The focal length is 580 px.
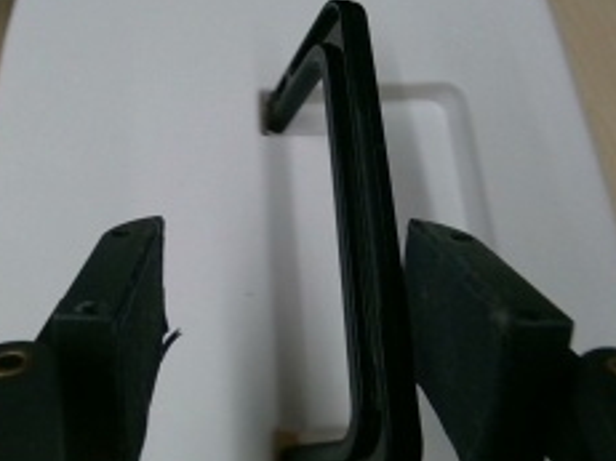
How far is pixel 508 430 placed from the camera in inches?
3.01

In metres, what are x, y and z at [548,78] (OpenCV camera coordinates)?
(0.071, -0.046, 0.184)

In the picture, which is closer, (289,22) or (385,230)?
(385,230)

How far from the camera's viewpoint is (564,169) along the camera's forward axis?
0.173 metres

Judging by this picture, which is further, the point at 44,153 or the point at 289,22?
the point at 289,22

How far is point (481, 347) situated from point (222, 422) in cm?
7.2

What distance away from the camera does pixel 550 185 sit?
171 millimetres

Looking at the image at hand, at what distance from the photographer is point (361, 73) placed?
0.380 feet

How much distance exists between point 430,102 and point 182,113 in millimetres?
75

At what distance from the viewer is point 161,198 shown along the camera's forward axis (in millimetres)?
157

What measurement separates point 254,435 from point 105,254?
0.064 meters

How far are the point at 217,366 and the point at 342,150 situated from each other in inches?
2.32

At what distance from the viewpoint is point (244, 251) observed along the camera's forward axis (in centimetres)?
15.1

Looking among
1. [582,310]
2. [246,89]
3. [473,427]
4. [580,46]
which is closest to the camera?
[473,427]

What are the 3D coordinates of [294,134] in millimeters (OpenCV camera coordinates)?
(-4, -28, 169)

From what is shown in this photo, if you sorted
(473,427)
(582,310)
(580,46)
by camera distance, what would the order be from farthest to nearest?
(580,46)
(582,310)
(473,427)

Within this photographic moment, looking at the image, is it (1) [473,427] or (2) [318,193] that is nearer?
(1) [473,427]

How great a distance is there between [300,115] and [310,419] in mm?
87

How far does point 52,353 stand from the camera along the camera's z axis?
0.065 m

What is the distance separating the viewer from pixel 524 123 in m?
0.177

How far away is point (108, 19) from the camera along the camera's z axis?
0.586 feet

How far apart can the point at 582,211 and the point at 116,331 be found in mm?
141

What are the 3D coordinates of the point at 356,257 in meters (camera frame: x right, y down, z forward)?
(0.008, 0.004, 0.099)
